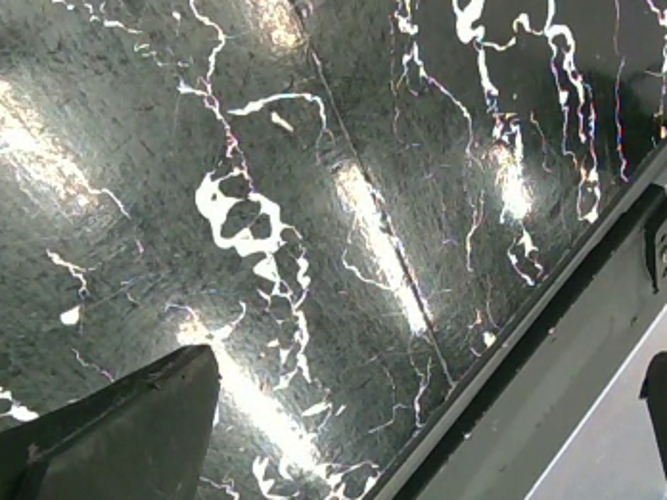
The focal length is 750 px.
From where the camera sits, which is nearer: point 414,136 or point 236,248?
point 236,248

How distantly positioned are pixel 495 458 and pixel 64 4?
1.191 feet

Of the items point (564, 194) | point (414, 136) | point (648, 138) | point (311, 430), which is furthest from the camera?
point (648, 138)

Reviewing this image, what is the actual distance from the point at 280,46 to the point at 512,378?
26.8 centimetres

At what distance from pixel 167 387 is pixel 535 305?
33.8 cm

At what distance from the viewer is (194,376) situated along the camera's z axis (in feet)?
0.456

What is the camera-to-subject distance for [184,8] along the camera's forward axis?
0.224m

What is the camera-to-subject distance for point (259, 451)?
0.313 m

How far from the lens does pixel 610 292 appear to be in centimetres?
48.6

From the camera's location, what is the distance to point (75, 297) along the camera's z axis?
9.20 inches

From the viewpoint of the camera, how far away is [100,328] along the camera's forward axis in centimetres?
24.3

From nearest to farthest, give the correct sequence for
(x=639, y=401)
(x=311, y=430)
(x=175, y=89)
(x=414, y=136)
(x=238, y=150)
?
(x=175, y=89)
(x=238, y=150)
(x=414, y=136)
(x=311, y=430)
(x=639, y=401)

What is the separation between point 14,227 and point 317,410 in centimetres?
15.8

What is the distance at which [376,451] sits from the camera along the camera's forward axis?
0.370 metres

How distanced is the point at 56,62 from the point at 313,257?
0.394 feet

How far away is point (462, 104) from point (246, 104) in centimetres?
11.1

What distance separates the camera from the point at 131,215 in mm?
236

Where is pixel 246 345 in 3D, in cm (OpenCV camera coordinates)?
(-3.2, 3.6, 28.7)

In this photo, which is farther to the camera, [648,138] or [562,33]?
[648,138]

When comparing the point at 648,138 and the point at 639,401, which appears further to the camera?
the point at 639,401

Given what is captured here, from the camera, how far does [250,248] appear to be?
0.272 meters

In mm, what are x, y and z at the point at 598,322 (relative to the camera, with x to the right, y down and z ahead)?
(181, 50, 492)

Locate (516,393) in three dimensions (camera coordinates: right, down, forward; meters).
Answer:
(0.112, 0.088, 0.447)
